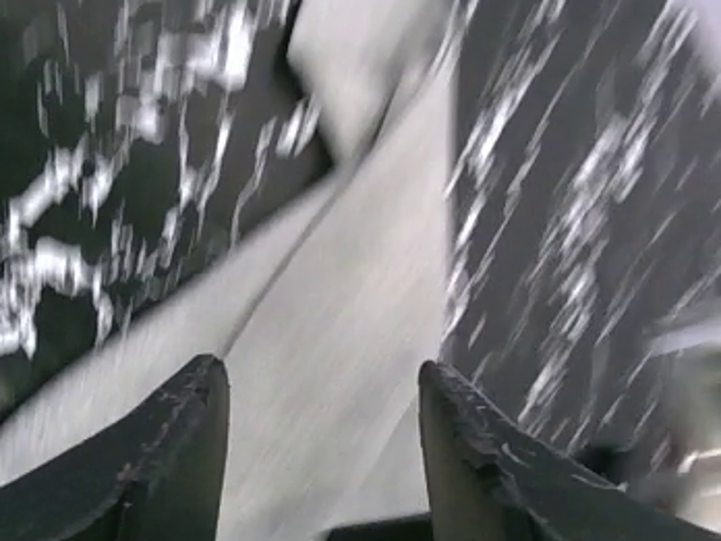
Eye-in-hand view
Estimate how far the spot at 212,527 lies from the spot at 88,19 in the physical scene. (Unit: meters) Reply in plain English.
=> The vector from the spot at 88,19 to the spot at 212,527 has a length of 0.278 meters.
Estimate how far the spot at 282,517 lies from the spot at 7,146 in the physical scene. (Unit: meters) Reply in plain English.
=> The vector from the spot at 7,146 to the spot at 282,517 has a length of 0.209 meters.
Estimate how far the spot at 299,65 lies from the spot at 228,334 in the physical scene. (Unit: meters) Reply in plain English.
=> The vector from the spot at 228,334 to the spot at 299,65 has a length of 0.148 meters.
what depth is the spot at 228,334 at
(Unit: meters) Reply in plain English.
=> The distance from the camera to the spot at 228,334 is 0.377 meters.
